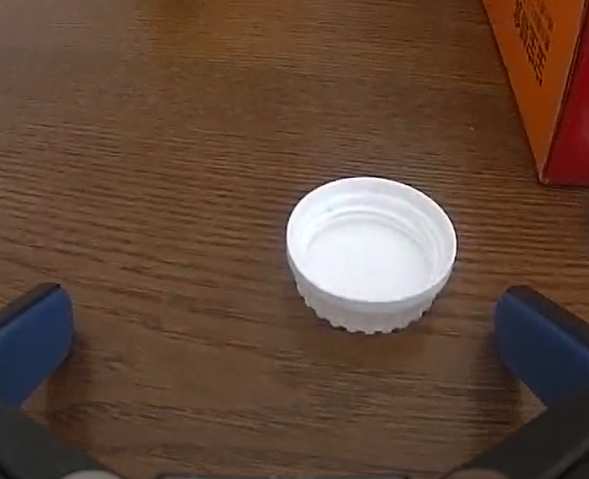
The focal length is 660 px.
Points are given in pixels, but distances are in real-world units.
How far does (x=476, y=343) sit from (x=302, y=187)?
71 millimetres

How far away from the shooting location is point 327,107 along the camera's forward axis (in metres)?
0.224

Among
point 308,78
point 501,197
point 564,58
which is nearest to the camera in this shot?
point 564,58

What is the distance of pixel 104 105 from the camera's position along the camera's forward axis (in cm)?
22.3

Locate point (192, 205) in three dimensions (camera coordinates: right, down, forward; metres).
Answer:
(-0.030, -0.009, 0.190)

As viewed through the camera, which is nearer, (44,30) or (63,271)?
(63,271)

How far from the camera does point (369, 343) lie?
0.160m

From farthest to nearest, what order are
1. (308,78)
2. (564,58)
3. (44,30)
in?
(44,30), (308,78), (564,58)

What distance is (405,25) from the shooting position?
0.265 meters

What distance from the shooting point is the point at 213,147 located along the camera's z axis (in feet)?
0.683

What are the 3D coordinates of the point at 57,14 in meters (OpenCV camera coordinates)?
(-0.107, -0.098, 0.270)

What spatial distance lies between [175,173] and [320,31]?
100 millimetres

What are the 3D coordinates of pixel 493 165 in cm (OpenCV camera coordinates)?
(6.4, -2.3, 20.4)

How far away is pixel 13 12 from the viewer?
270 millimetres

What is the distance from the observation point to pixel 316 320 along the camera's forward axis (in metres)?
0.164

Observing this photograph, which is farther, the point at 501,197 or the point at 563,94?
the point at 501,197

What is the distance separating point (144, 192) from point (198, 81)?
6.0 cm

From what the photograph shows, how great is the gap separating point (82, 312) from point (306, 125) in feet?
0.319

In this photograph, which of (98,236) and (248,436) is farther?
(98,236)

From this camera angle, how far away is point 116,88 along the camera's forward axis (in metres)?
0.231

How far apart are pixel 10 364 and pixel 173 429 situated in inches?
1.71

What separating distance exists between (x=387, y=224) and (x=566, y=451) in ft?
0.327

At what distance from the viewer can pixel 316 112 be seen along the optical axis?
0.728 feet
